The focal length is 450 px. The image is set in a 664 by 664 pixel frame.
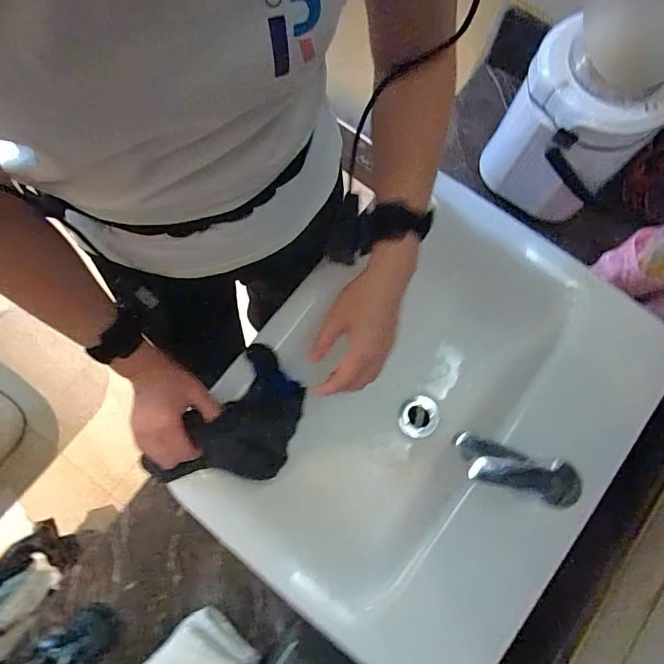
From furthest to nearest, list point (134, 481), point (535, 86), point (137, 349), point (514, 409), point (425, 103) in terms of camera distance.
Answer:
point (134, 481), point (514, 409), point (535, 86), point (137, 349), point (425, 103)

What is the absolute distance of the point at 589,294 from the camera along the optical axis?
578mm

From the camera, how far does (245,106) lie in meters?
0.28

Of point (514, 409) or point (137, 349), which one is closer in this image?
point (137, 349)

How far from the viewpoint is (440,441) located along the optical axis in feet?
2.13

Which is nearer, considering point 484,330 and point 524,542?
point 524,542

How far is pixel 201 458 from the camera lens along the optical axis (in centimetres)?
49.6

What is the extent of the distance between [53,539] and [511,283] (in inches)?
40.72

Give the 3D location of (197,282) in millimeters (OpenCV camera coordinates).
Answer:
(-155, -57, 520)

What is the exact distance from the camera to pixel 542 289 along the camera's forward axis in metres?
0.60

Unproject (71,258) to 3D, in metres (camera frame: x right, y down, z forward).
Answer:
(-0.253, -0.071, 0.439)

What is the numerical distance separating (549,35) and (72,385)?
4.342 ft

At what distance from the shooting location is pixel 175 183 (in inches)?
13.10

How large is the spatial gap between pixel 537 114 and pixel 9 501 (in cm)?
144.3

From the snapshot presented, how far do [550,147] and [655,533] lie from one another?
46.4 centimetres

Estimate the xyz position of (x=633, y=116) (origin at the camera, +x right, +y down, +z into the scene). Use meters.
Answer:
(0.327, -0.234, 0.491)

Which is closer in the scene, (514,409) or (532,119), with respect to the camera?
(532,119)

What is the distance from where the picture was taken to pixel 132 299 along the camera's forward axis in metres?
0.48

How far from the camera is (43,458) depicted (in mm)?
1208

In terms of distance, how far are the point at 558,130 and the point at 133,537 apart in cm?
73.5

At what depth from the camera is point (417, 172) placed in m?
0.42

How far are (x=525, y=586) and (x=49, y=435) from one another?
1.22 meters

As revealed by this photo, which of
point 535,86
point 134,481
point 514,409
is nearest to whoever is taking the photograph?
point 535,86
